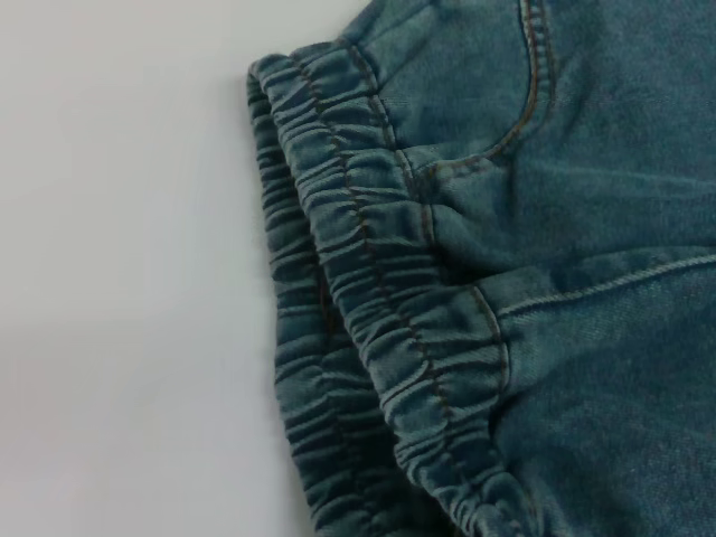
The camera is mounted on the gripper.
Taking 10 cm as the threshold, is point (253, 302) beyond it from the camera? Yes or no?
yes
